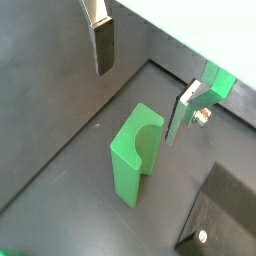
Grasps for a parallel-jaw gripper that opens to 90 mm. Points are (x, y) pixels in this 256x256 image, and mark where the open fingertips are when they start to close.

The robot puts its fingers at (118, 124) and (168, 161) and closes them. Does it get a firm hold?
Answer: Yes

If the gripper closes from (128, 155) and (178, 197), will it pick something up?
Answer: No

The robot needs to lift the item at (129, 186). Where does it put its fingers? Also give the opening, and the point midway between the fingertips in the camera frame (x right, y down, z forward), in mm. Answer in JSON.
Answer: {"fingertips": [[101, 152], [170, 140]], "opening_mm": 90, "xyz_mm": [15, 17, 199]}

